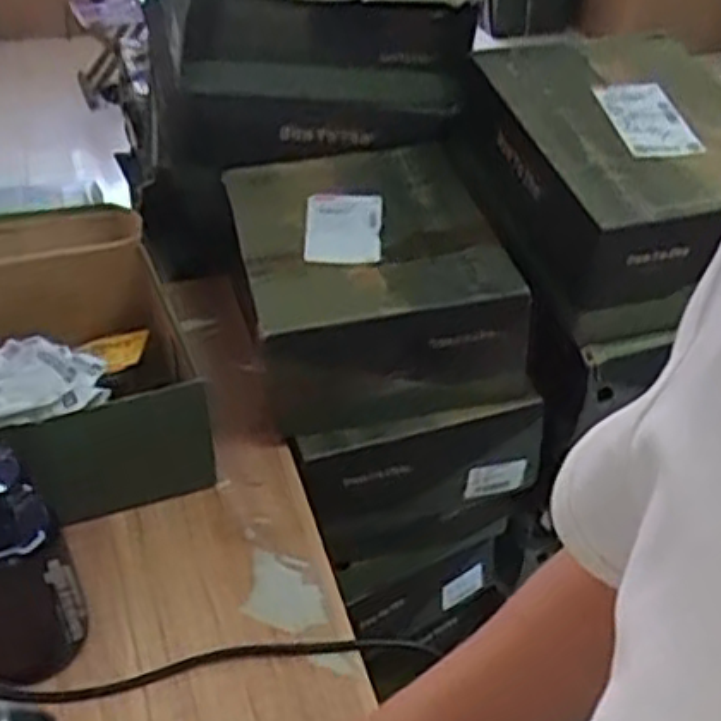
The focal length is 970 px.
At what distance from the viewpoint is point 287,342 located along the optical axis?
87.8cm

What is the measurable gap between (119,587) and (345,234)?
42.6 centimetres

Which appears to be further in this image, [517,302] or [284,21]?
[284,21]

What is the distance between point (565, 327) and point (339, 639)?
35.4cm

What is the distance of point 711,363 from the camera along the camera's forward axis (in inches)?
10.37

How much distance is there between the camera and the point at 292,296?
897 millimetres

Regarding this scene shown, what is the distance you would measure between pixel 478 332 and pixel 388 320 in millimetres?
91

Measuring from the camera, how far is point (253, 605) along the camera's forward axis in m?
0.804

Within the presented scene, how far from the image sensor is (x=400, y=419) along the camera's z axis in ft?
3.131

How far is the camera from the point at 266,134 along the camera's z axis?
1.129 meters

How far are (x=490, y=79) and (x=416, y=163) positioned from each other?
12.6 cm

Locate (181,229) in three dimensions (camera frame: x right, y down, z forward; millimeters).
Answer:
(-217, -158, 1195)

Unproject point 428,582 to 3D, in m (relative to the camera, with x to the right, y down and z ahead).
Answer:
(0.084, 0.276, 1.190)

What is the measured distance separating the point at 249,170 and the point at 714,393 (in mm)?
921

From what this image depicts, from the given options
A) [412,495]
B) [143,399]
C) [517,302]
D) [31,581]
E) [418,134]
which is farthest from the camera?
[418,134]

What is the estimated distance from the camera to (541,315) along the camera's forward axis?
913 millimetres

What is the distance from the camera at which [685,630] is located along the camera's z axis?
9.31 inches

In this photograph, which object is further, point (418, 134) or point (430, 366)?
point (418, 134)

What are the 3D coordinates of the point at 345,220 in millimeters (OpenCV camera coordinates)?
(-15, -148, 1044)

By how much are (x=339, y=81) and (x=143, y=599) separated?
60.3 cm

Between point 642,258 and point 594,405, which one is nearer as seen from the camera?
point 642,258

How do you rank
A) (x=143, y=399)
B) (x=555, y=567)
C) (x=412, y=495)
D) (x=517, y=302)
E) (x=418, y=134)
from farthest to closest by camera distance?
(x=418, y=134)
(x=412, y=495)
(x=517, y=302)
(x=143, y=399)
(x=555, y=567)

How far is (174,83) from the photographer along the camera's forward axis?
1086 millimetres
